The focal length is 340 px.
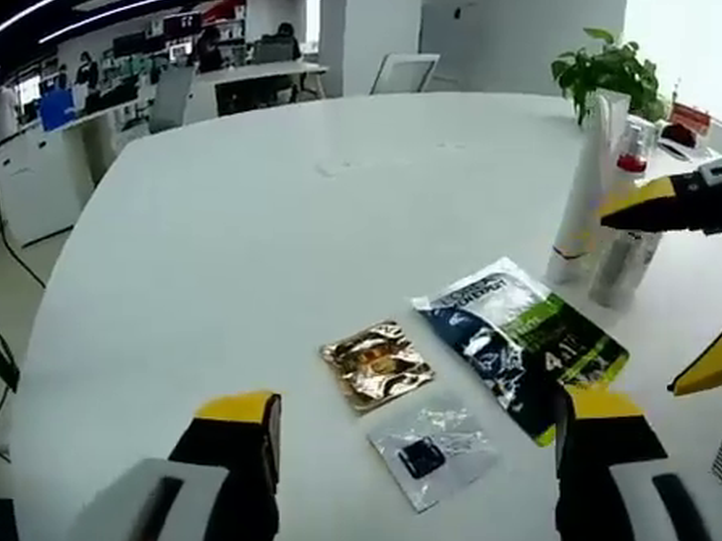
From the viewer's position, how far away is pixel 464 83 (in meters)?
2.929

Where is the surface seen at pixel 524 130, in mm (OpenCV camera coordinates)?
(408, -356, 743)

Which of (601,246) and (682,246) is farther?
(682,246)

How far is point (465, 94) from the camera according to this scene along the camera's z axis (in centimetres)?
113.1

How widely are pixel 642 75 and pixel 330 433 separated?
1129mm

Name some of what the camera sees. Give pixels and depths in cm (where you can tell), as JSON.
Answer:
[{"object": "small clear bottle", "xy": [622, 264]}, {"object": "small clear packet", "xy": [433, 452]}, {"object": "tall white tube", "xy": [582, 199], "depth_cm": 24.1}, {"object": "gold sachet", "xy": [377, 364], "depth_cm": 24.3}, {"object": "white round table", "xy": [215, 255], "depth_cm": 35.3}, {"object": "potted plant", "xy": [614, 70], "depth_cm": 62.9}]

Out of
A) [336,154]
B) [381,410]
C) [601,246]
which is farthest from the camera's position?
[336,154]

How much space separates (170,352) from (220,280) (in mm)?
95

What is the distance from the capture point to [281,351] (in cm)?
25.5

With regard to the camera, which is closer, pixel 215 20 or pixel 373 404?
pixel 373 404

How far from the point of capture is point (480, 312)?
0.885ft

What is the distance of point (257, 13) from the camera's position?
4.678m

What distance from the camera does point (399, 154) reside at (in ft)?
1.886

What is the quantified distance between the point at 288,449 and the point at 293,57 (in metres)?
4.089

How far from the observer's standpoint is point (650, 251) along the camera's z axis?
0.751 ft

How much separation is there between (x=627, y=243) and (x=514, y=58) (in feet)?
9.779

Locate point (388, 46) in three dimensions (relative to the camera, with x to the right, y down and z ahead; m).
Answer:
(0.170, -1.906, 2.463)

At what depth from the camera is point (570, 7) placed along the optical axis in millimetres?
1649
